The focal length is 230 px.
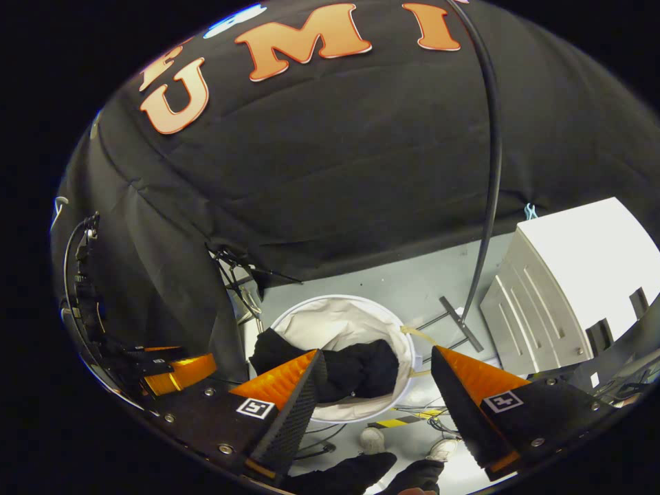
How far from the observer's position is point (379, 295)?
1138 millimetres

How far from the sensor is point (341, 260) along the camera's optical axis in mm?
1219

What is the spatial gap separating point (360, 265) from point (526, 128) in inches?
48.16

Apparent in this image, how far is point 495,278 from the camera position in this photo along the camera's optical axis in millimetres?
615

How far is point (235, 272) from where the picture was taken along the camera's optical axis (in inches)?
49.53

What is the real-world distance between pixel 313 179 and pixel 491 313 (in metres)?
0.966

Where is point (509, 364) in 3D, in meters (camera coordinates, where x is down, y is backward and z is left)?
(0.531, -0.516, -0.670)

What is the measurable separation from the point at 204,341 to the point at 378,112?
1.312 meters

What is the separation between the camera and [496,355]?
0.672 meters

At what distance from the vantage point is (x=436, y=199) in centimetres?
89.6

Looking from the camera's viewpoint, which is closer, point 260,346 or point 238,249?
point 260,346

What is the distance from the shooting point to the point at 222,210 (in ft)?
2.943

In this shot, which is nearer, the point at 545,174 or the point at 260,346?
the point at 260,346

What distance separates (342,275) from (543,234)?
1078 millimetres

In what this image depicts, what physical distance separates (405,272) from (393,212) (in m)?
0.429

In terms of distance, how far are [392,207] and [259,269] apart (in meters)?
0.827

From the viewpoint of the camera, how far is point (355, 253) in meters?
1.186

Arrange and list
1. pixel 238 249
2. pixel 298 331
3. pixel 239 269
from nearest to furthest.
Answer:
pixel 298 331, pixel 238 249, pixel 239 269

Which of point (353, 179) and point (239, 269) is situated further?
point (239, 269)

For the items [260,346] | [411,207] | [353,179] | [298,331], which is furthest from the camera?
[411,207]

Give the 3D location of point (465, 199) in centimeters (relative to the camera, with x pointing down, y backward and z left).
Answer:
(-27.2, -88.9, -64.1)

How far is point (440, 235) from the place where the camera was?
1.100m

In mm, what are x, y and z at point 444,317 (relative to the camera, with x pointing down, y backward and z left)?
(398, -928, -556)
